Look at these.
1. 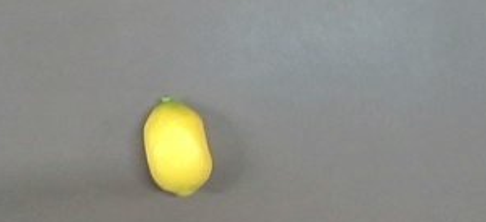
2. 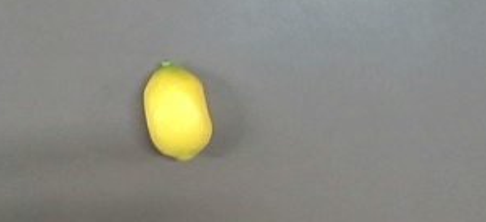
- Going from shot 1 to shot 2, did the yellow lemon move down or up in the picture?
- up
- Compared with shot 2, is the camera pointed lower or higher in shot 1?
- higher
